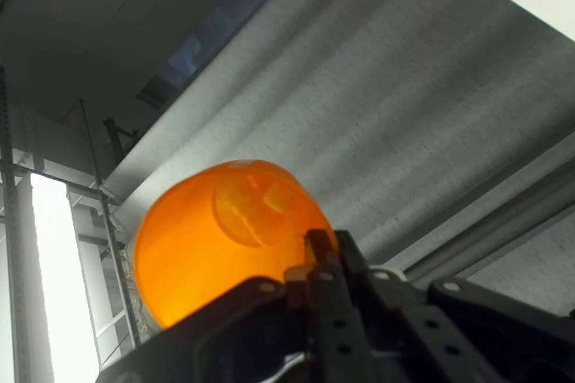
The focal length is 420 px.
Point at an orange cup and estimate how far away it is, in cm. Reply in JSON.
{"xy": [225, 226], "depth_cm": 19.5}
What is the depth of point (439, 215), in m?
1.18
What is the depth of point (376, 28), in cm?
148.5
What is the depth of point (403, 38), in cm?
140.9
